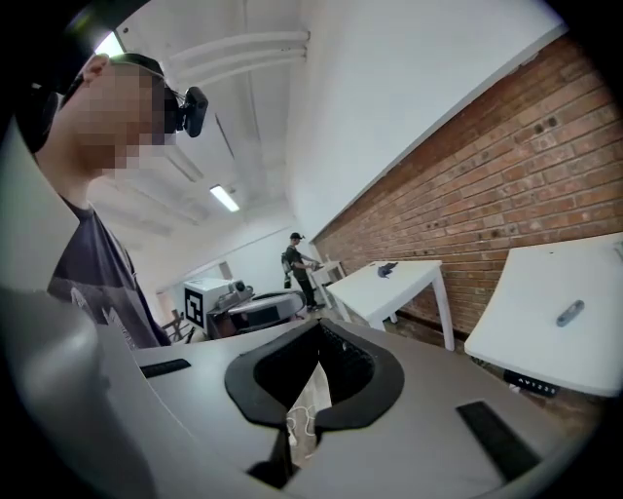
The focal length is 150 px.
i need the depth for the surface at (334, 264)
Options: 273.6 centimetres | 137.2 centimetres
273.6 centimetres
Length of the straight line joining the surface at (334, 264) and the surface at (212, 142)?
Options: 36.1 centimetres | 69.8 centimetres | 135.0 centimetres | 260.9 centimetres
260.9 centimetres
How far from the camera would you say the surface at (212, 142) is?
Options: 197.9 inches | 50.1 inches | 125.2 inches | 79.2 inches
50.1 inches
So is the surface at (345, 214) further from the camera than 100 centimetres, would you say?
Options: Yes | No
Yes
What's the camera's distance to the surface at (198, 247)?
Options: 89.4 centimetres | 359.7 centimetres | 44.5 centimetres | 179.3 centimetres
359.7 centimetres
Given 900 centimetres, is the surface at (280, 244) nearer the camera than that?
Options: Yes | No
Yes
